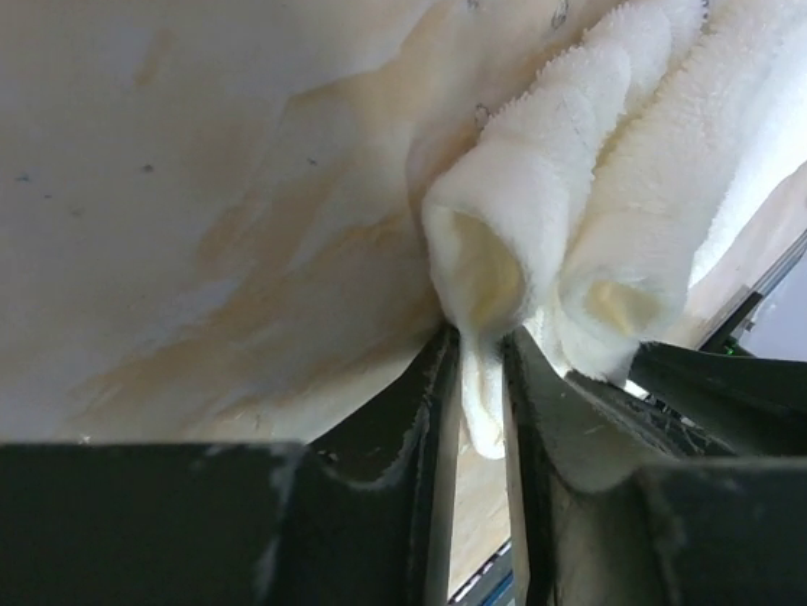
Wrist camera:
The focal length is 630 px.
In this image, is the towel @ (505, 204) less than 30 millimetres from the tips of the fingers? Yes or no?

no

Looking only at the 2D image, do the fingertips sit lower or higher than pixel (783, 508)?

higher

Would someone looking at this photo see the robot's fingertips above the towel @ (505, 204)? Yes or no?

no

